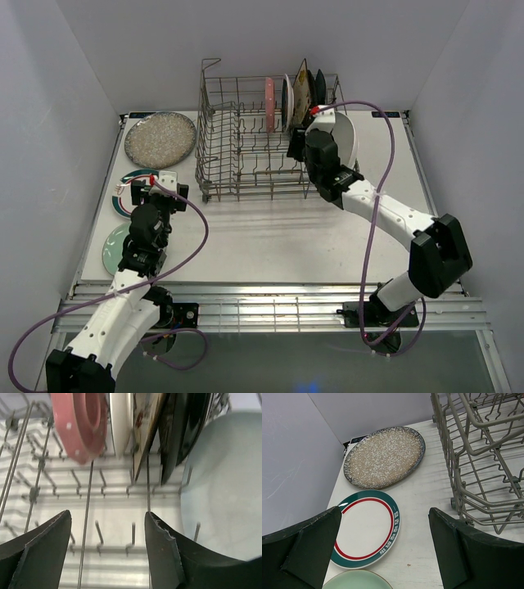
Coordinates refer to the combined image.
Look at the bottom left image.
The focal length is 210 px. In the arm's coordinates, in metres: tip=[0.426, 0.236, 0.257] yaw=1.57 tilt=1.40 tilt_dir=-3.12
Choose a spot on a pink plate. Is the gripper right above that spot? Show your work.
Pink plate: pixel (78, 403)
Where the gripper would land: (136, 572)
Offset right in the picture: about -0.056 m
Offset up in the picture: about 0.193 m
Picture right, in the arm's axes = (cos(yaw), sin(yaw)) = (cos(1.57), sin(1.57)) = (0.001, 1.000)
Picture up, in the arm's axes = (-sin(yaw), cos(yaw)) = (-1.000, 0.001)
Move = offset right * picture right + offset up * picture up = -0.056 * (0.001, 1.000) + 0.193 * (-1.000, 0.001) = (-0.193, -0.056) m
New position = tip + move = (0.426, 0.236) + (-0.193, -0.056) = (0.233, 0.180) m
Length of the move = sqrt((-0.193)^2 + (-0.056)^2) = 0.201 m
Lined up (within 0.02 m)? 0.201 >= 0.02, so no
